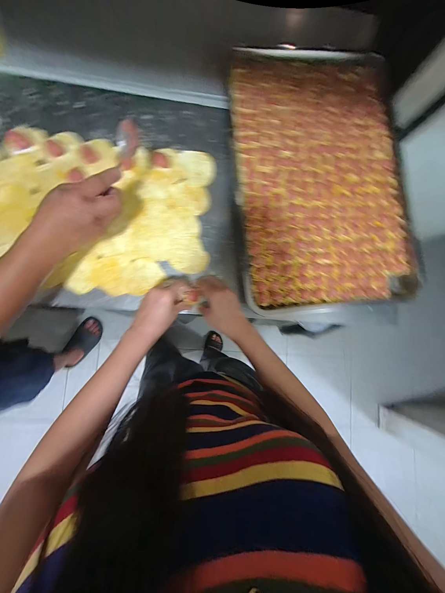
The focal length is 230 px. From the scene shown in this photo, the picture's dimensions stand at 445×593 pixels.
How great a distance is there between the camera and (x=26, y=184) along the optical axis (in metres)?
0.457

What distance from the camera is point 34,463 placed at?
0.876ft

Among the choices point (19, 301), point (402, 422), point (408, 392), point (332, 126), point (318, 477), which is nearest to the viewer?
point (318, 477)

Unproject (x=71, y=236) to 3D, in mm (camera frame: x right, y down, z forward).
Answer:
(-228, -91, 341)

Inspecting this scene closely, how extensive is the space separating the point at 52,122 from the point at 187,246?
1.230 feet

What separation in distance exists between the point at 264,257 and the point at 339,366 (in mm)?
1129

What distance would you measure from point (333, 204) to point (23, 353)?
949mm

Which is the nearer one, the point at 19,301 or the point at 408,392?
the point at 19,301

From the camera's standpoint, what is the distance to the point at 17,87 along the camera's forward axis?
455 millimetres

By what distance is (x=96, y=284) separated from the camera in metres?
0.458

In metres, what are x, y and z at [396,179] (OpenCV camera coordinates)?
(0.388, -0.261, 0.503)

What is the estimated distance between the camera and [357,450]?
1.305 meters

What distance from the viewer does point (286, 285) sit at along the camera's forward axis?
470 mm

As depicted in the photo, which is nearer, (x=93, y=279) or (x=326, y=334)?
(x=93, y=279)

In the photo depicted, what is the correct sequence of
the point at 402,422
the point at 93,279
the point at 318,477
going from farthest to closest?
1. the point at 402,422
2. the point at 93,279
3. the point at 318,477

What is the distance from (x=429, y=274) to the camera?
135.0 cm

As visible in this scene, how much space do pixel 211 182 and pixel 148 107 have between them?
211 millimetres

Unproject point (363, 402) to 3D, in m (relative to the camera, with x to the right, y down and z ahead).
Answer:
(0.812, 0.609, 1.298)

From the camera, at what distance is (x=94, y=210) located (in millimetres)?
332

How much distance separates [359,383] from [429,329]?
0.552m

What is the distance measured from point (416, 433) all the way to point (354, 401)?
330 millimetres

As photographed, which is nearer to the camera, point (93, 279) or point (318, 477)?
point (318, 477)

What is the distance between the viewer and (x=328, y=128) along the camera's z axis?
1.670ft
